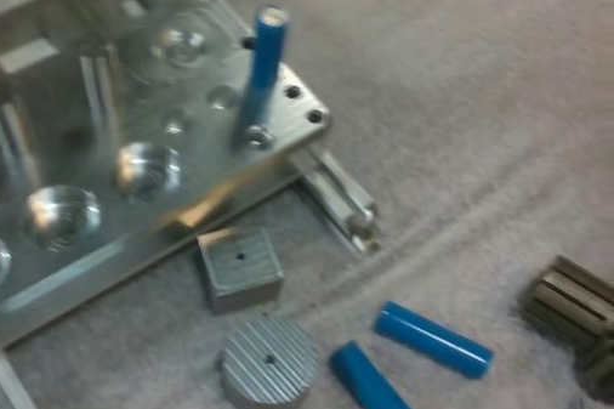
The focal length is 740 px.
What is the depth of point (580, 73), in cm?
52.6
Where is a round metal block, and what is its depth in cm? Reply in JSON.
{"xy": [269, 354], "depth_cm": 38.7}
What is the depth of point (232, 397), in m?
0.394
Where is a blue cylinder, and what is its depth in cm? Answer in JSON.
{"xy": [450, 348], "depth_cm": 40.8}
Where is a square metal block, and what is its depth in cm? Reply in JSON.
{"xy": [243, 272], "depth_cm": 40.9}
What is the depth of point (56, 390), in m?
0.402
